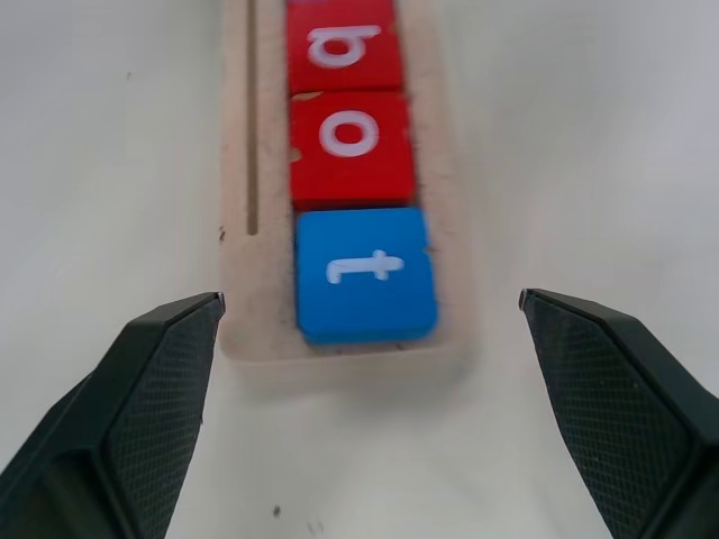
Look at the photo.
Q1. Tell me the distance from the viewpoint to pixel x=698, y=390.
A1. The depth is 0.061 m.

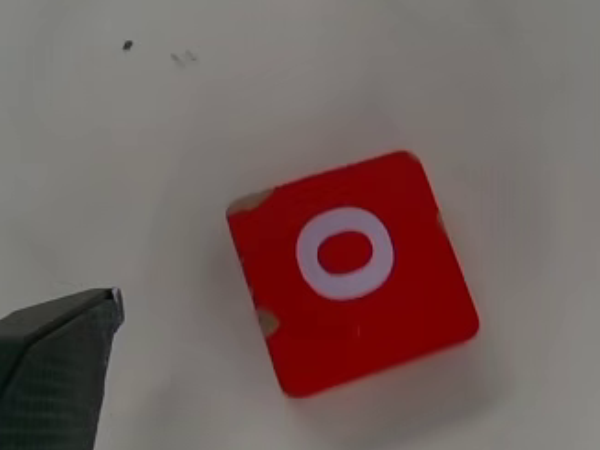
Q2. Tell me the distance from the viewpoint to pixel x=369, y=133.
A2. The depth is 0.142 m.

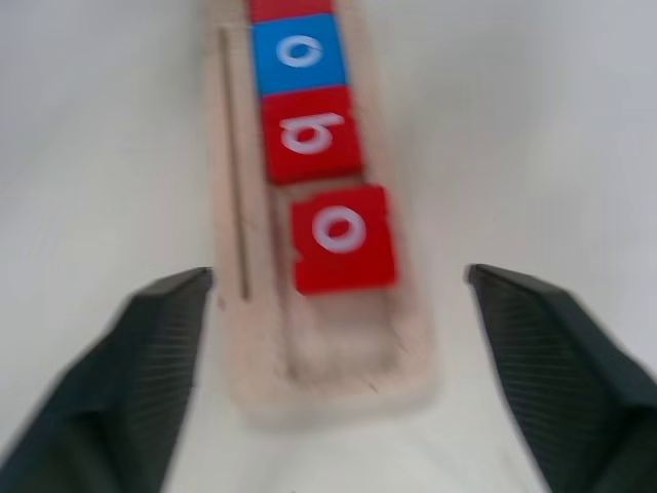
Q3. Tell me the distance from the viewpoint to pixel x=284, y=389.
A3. The depth is 0.118 m.

